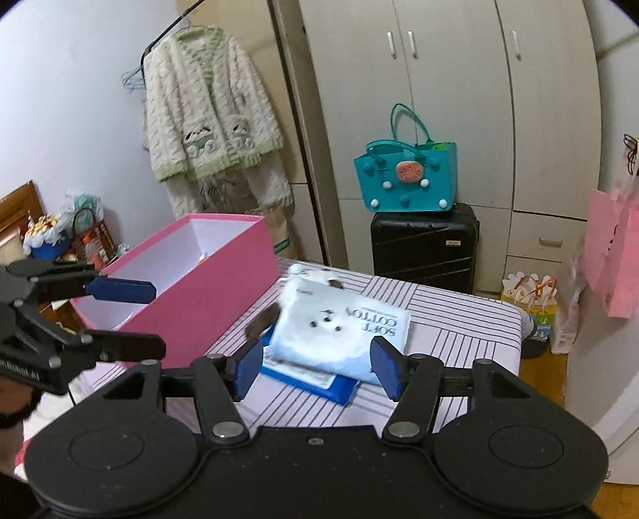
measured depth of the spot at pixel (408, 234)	90.3 centimetres
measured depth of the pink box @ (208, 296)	36.7 centimetres
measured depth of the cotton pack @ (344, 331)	30.2 centimetres
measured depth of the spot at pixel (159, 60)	78.2 centimetres
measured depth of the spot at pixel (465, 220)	83.8 centimetres
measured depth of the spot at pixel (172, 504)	3.3 centimetres
